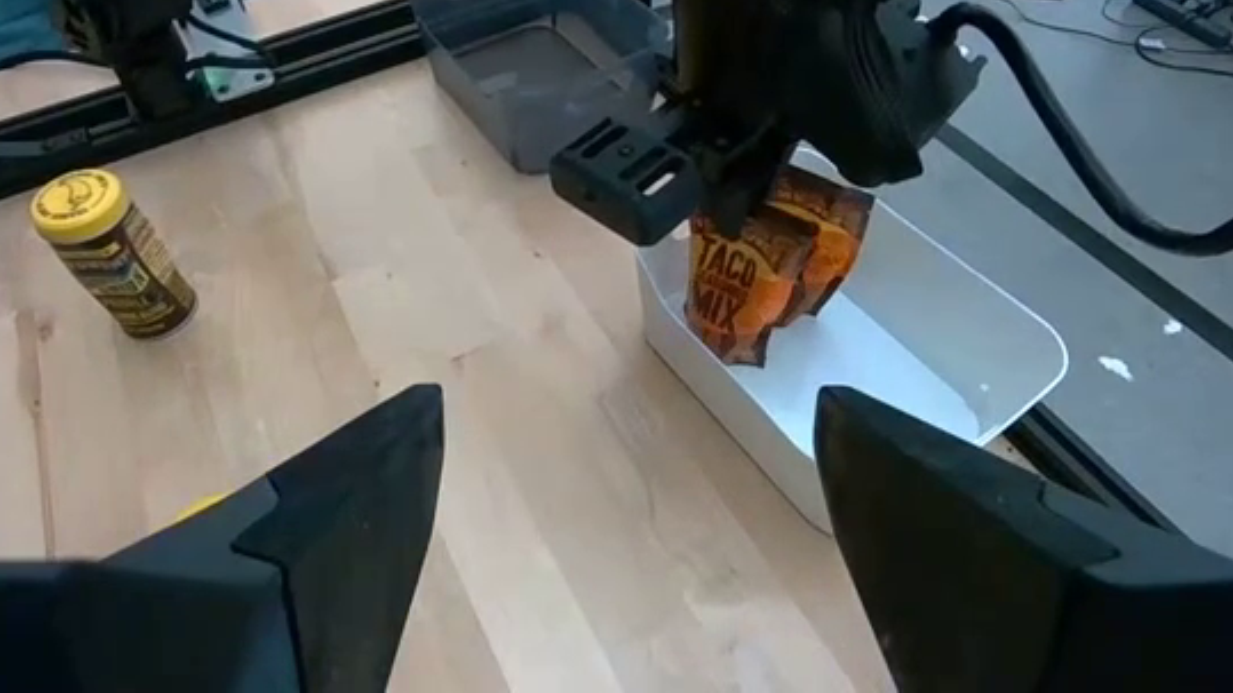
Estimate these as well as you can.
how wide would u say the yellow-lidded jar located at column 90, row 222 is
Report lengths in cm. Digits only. 4.9
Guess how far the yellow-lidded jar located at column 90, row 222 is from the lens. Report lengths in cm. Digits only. 40.2
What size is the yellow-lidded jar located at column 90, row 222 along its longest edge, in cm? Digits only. 11.5
